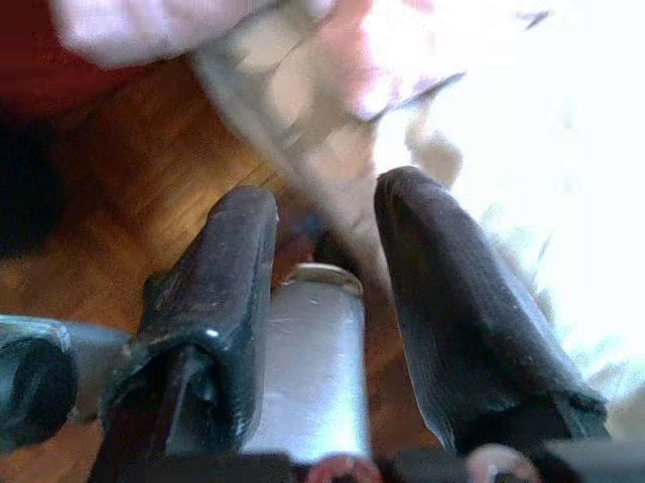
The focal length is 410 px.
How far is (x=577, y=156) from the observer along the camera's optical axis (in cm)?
21.7

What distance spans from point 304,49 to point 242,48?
3.5 cm

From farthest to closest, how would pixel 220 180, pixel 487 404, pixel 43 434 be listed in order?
pixel 220 180, pixel 43 434, pixel 487 404

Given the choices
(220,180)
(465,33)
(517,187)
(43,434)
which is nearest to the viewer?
(465,33)

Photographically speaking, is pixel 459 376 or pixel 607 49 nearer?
pixel 459 376

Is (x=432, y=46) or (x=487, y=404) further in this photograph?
(x=432, y=46)

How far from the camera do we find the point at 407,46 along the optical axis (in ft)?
0.650

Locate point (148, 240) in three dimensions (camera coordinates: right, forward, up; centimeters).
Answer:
(-29.3, 69.2, -0.3)

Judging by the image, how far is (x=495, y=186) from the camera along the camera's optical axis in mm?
221

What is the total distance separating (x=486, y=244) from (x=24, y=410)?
1.202 ft

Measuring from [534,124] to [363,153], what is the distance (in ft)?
0.308

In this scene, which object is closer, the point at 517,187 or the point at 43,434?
the point at 517,187

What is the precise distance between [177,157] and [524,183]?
0.594 meters

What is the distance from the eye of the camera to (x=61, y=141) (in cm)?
75.4

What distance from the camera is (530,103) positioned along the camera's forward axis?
0.212m

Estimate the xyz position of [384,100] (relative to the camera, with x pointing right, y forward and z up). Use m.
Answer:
(0.036, 0.219, 0.076)

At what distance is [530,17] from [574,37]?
0.112 feet

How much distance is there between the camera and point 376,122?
0.744 ft

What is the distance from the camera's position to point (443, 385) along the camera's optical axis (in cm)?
6.5

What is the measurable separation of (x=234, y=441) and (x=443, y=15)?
0.198 m

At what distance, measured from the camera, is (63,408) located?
1.090 ft

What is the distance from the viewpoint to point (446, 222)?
2.75 inches

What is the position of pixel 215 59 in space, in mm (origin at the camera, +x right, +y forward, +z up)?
(-60, 234, 105)
